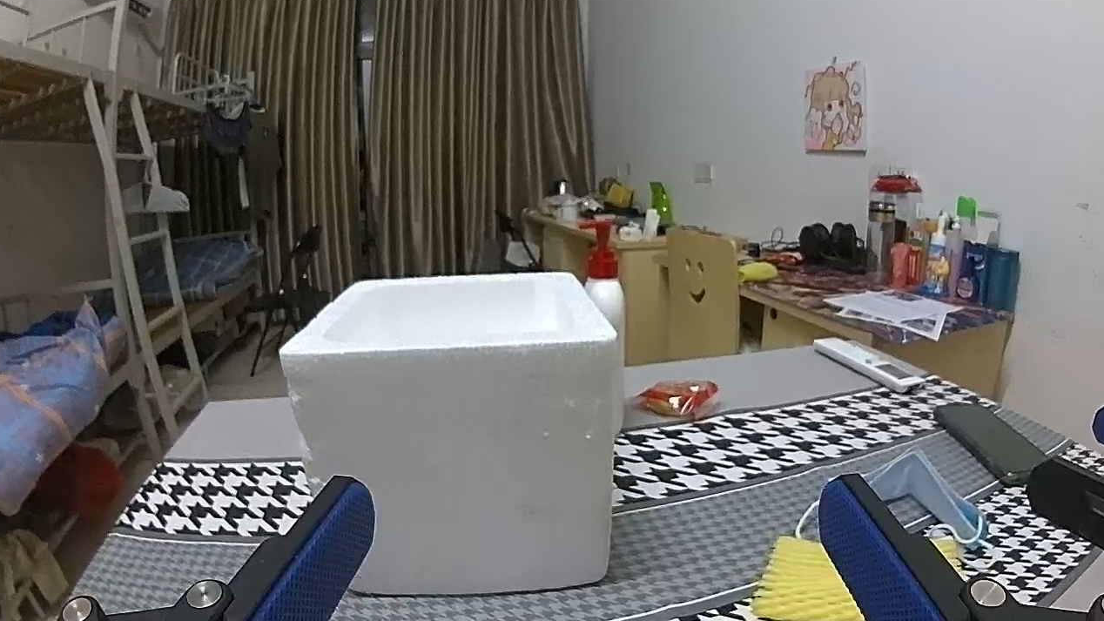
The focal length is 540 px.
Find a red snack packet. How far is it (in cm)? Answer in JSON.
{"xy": [670, 397], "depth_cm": 54.5}
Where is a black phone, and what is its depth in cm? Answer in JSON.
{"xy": [985, 436], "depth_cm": 43.2}
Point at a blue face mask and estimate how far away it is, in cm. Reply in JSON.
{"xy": [907, 475], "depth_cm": 36.4}
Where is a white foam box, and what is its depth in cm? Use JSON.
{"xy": [467, 401], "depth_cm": 25.6}
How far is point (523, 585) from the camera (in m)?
0.294
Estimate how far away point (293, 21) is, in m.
2.984
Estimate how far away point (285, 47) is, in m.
3.018
